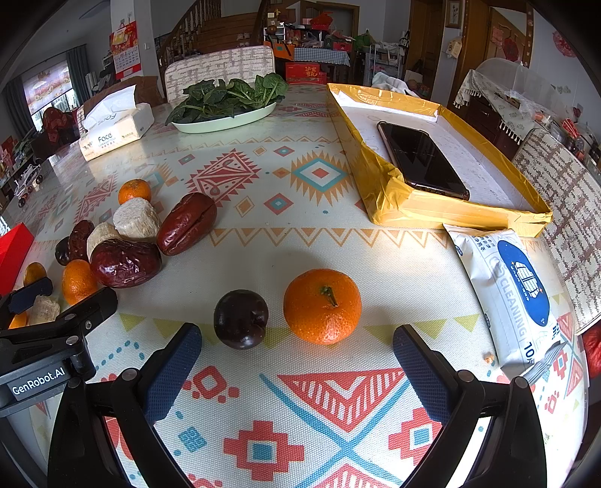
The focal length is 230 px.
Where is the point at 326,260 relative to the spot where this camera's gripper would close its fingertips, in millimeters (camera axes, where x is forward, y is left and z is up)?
(12, -17, 36)

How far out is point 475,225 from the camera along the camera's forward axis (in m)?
0.141

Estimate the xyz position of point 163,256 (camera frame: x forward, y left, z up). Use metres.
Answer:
(0.144, 0.094, 0.002)

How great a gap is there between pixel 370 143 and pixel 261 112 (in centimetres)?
15.6

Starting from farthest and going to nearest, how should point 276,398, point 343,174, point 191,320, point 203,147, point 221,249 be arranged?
point 203,147
point 343,174
point 221,249
point 191,320
point 276,398

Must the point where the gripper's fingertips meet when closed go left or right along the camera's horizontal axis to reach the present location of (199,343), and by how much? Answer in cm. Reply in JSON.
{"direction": "left", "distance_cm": 5.1}

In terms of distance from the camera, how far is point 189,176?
7.95 inches

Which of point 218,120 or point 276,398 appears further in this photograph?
point 218,120

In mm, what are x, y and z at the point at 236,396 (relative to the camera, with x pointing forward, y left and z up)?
(94, 29, -66)

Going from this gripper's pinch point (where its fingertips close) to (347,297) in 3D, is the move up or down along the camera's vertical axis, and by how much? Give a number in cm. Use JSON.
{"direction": "up", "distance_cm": 2.0}

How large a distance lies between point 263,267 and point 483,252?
147 mm

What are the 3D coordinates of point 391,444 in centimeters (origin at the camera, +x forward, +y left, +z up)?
(7.7, -4.5, -8.9)

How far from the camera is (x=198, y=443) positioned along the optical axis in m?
0.077

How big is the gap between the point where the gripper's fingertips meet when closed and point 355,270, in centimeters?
4.6

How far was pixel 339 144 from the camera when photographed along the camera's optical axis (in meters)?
0.237

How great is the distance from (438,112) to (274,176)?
37.3 cm

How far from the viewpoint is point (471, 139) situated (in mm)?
247

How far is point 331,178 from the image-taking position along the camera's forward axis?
19.4cm

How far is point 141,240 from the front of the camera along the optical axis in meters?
0.134

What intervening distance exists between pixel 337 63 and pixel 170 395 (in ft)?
9.319

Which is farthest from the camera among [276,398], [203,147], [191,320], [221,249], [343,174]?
[203,147]

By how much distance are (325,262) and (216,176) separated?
137 millimetres

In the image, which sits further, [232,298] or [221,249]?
[221,249]

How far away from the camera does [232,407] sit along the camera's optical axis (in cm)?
9.1

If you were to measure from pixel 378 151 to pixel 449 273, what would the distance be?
160 millimetres

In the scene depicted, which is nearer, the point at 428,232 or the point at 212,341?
the point at 212,341

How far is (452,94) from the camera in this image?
154.1 centimetres
